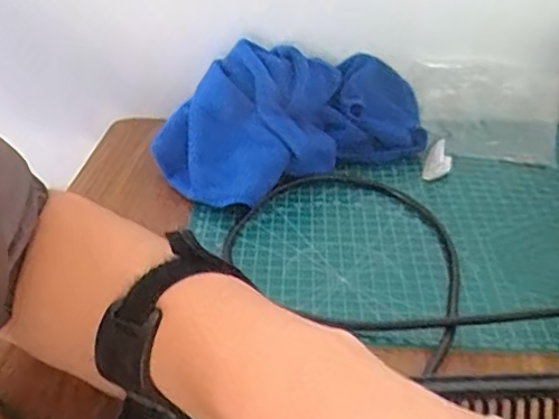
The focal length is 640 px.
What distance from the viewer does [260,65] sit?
0.550 m

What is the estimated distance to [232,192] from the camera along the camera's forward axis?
501 millimetres

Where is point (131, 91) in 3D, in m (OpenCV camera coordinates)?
(-0.152, -0.122, 0.652)

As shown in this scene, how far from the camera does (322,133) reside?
1.792 ft

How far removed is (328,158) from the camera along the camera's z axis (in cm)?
53.9

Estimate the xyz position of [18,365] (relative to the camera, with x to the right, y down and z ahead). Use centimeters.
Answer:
(-15.7, 9.4, 37.8)

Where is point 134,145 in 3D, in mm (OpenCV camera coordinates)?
(-145, -64, 635)

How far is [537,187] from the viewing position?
1.768 ft

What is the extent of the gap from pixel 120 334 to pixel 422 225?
292mm

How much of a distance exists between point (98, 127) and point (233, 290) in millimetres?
491

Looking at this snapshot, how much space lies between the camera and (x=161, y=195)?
1.802 feet

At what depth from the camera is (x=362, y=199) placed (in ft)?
1.701

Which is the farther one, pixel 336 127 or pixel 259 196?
pixel 336 127

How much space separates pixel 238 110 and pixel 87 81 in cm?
23.1

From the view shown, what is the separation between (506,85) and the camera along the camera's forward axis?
1.881ft

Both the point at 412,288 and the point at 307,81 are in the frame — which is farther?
the point at 307,81

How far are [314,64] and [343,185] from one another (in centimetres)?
11.1

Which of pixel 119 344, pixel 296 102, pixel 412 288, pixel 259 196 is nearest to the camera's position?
pixel 119 344

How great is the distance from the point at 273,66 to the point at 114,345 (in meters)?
0.354

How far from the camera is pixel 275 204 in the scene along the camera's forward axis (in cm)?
50.6

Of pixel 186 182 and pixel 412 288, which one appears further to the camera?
pixel 186 182

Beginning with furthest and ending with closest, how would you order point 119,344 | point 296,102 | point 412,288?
point 296,102, point 412,288, point 119,344

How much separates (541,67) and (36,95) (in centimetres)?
52.7
